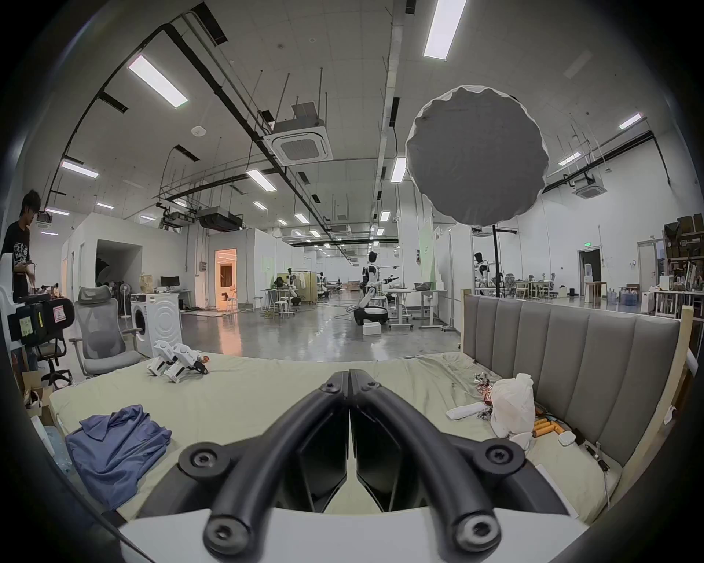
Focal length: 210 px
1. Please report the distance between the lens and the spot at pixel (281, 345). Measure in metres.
3.12 m
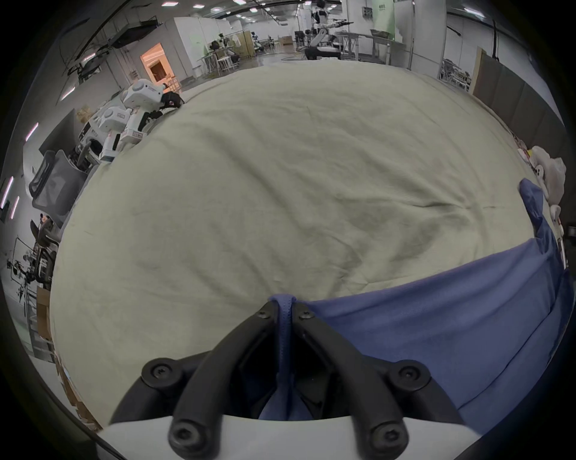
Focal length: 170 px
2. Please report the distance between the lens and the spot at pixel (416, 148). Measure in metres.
0.14 m
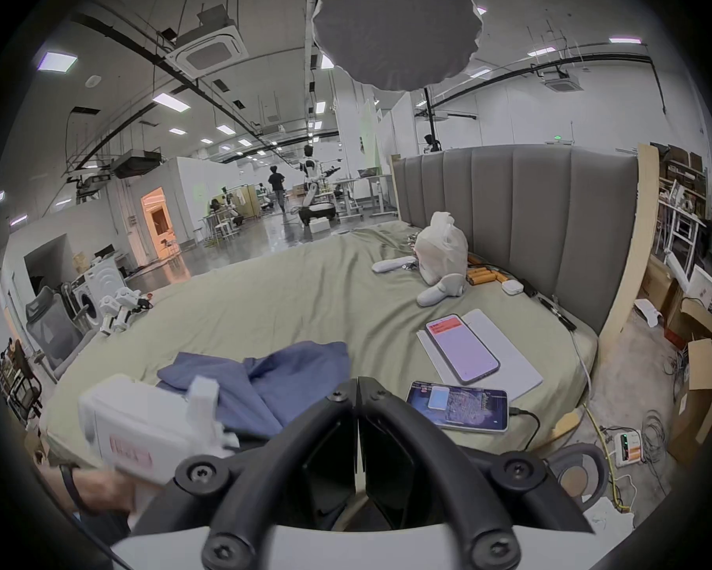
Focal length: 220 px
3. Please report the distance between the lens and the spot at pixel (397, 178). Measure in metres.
1.08 m
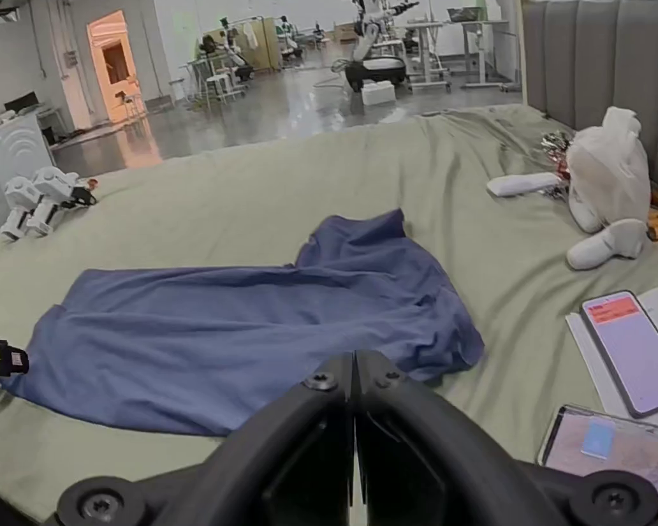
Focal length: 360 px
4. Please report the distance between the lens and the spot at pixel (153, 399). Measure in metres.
0.38 m
